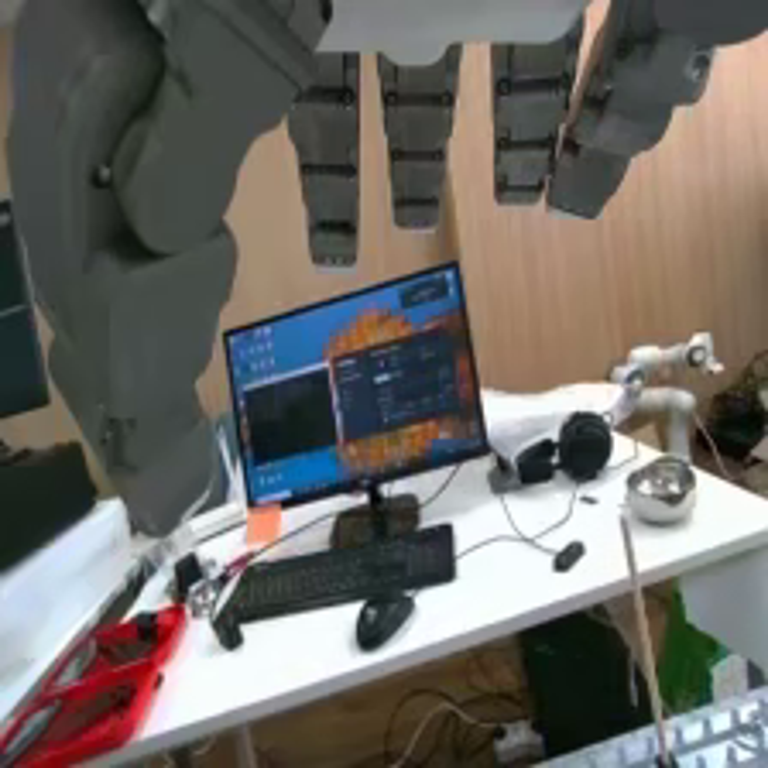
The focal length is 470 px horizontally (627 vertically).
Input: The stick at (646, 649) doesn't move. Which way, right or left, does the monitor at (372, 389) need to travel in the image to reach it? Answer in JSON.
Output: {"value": "right"}
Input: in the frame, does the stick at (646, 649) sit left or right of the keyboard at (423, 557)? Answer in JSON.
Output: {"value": "right"}
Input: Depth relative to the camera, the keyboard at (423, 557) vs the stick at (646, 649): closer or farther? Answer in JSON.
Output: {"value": "farther"}
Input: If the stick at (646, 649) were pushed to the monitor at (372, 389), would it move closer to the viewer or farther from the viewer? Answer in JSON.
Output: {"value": "farther"}
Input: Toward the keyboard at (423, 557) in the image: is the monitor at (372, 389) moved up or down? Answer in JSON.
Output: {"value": "down"}
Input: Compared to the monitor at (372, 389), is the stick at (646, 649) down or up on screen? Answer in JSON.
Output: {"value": "down"}
